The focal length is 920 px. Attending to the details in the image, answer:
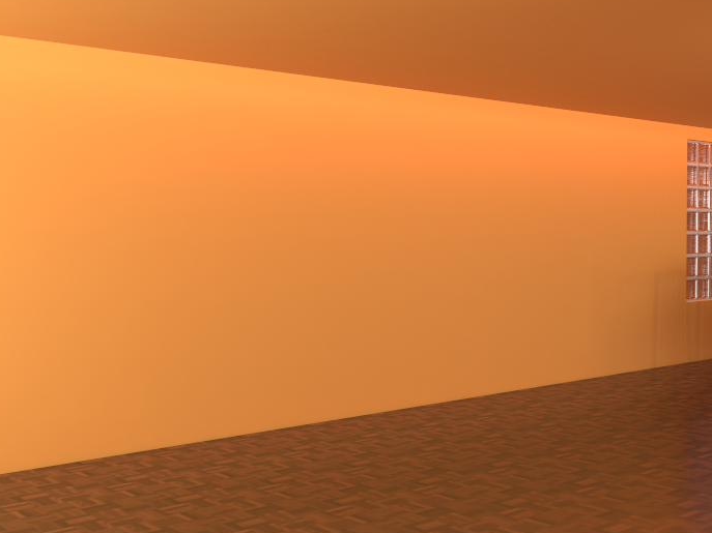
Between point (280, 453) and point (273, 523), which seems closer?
point (273, 523)

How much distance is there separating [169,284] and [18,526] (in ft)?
4.99

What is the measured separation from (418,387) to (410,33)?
240 centimetres

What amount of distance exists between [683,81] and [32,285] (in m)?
3.26

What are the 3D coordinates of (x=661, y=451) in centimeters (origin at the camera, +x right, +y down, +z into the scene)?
(134, 81, 403)

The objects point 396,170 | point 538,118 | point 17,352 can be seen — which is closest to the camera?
point 17,352

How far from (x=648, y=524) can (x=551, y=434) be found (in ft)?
4.90

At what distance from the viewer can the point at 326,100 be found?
4886 mm

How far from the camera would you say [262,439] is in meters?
4.41

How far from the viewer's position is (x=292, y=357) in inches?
186

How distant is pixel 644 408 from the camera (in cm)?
515

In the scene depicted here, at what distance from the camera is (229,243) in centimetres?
449

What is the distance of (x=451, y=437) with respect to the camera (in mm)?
4408

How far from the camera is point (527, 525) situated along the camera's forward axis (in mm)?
2962

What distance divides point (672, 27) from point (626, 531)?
1878mm

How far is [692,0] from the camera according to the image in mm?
3169

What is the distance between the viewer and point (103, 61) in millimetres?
4070

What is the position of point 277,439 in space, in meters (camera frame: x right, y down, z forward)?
(-0.38, 0.84, 4.41)

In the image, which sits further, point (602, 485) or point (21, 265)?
point (21, 265)

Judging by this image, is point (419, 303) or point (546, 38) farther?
point (419, 303)

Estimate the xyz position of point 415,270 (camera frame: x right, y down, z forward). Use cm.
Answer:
(34, 3, 530)

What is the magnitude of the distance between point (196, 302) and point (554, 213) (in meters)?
2.76

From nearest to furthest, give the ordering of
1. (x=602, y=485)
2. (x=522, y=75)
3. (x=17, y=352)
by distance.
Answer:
(x=602, y=485) < (x=17, y=352) < (x=522, y=75)
